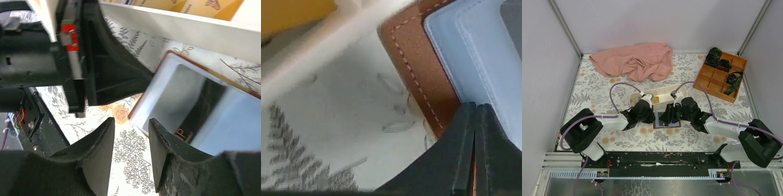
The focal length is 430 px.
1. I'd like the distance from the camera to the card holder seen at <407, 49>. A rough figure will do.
About 142 mm.
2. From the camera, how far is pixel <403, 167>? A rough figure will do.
About 154 mm.
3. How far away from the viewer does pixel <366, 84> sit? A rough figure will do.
About 145 mm.
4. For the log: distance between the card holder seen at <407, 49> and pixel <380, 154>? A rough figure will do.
About 37 mm.
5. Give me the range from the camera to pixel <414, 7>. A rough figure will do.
About 140 mm.
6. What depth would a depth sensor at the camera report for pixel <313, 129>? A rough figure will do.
About 145 mm.
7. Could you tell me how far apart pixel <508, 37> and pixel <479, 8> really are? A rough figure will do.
About 14 mm.
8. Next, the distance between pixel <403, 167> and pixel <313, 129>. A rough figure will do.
About 33 mm.
